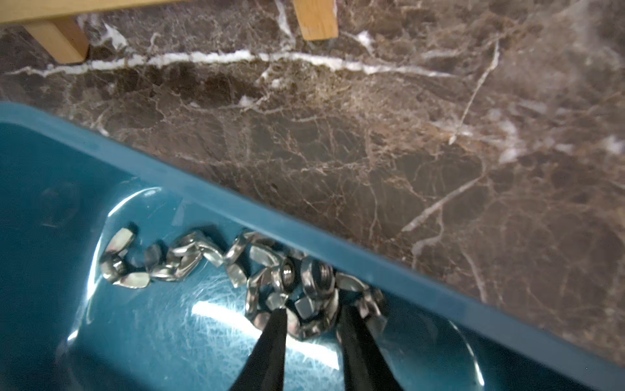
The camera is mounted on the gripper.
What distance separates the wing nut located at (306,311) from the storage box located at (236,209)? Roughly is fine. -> Close to 8 cm.
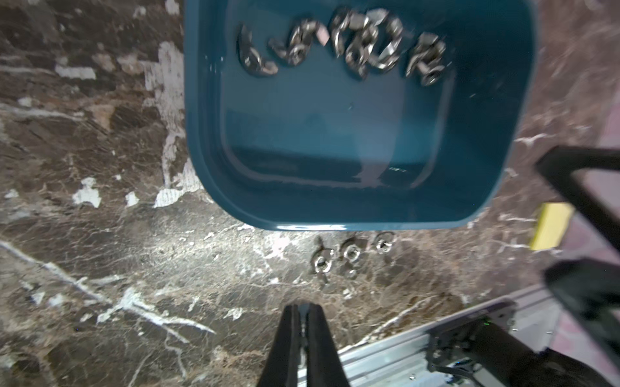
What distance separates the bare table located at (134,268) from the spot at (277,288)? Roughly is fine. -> Close to 12 cm.
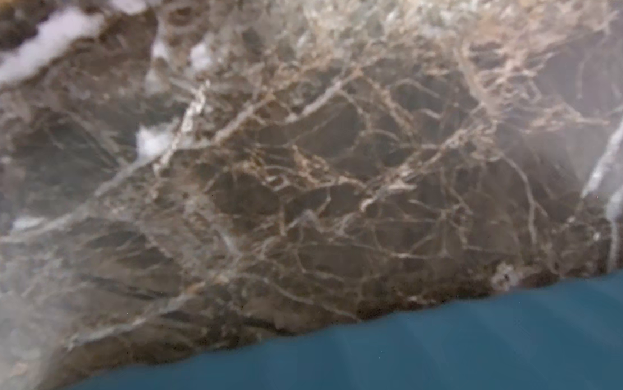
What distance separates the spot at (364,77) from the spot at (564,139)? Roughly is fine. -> Close to 5 cm.
